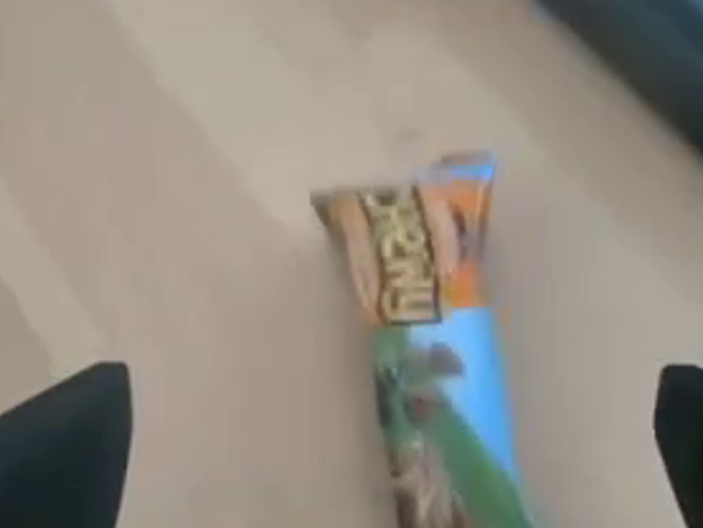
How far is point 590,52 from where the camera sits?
23.0cm

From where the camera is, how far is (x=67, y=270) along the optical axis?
19.0cm

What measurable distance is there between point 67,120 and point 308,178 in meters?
0.064

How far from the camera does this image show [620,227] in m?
0.205

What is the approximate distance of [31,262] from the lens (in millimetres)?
191

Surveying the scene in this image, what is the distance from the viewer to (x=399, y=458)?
0.159 m

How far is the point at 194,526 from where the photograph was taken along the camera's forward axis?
0.548ft

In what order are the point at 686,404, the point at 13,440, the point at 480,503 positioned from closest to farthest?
the point at 13,440, the point at 686,404, the point at 480,503

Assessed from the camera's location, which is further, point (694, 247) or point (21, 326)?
point (694, 247)

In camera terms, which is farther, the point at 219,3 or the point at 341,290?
the point at 219,3

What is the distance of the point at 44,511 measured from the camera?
0.077m

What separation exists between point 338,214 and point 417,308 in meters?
0.029

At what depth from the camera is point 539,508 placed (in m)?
0.173

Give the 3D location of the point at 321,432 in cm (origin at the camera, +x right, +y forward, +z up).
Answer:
(-0.7, 17.8, -3.7)

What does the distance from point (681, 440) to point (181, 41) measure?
0.554 feet

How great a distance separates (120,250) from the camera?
0.635ft

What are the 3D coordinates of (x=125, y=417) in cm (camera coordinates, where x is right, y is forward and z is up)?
(-2.8, 9.9, -1.9)

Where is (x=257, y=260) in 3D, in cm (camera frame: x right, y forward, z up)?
(-2.2, 19.5, 0.1)

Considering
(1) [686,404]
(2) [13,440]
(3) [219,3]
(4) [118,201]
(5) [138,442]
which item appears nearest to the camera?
(2) [13,440]

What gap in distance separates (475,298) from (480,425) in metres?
0.025

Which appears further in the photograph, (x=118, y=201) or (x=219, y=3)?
(x=219, y=3)

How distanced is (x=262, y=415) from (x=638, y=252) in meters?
0.099

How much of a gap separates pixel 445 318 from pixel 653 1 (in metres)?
0.115
